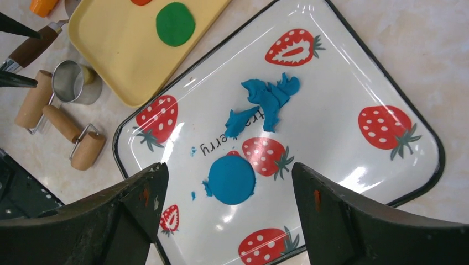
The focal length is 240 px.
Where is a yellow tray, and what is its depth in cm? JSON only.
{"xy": [113, 35], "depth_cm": 38.4}
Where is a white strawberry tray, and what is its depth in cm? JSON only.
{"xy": [352, 129], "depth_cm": 26.7}
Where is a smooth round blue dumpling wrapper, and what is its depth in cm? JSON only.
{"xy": [230, 185], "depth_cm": 30.8}
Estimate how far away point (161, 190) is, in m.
0.138
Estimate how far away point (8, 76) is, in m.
0.242
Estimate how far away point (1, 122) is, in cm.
47.5
